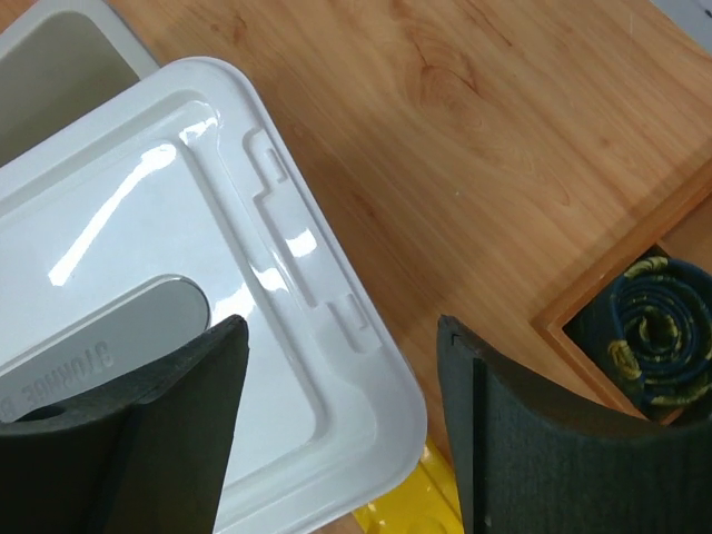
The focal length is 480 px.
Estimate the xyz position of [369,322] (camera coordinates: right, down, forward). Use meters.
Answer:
(0.006, 0.022, 0.190)

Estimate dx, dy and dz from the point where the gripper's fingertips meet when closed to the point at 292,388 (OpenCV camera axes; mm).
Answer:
(-22, 32, 49)

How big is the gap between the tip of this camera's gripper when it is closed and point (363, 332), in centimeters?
4.2

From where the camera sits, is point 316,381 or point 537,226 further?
point 537,226

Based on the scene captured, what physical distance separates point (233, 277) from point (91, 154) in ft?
0.28

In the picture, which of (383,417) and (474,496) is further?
(383,417)

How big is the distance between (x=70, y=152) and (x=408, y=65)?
255 millimetres

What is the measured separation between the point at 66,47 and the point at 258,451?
0.24 metres

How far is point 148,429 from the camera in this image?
7.9 centimetres

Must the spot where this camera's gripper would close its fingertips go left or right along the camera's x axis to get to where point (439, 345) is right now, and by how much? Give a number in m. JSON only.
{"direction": "right", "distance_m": 0.029}

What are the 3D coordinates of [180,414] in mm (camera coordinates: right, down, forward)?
(-34, 28, 92)

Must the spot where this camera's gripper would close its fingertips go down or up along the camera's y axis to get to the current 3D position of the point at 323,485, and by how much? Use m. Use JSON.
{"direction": "down", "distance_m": 0.069}

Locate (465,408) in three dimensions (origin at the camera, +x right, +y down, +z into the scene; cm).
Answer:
(2.4, 3.1, 10.5)

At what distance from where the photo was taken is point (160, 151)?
0.21m

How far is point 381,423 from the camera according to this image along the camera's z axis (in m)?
0.19

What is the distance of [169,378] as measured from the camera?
92 millimetres

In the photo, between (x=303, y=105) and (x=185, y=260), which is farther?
(x=303, y=105)

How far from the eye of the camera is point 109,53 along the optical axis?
0.871 feet

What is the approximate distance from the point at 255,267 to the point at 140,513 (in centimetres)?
13.1

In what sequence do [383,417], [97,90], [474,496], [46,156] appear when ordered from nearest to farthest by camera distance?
[474,496]
[383,417]
[46,156]
[97,90]

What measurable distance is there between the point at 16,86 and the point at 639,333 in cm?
39.8

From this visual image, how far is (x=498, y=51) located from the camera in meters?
0.36

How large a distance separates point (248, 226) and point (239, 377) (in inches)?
3.22

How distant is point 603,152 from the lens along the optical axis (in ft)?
1.14

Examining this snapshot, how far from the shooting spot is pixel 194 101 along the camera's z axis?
20.5 centimetres

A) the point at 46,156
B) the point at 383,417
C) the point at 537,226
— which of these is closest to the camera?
the point at 383,417

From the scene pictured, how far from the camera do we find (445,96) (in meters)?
0.36
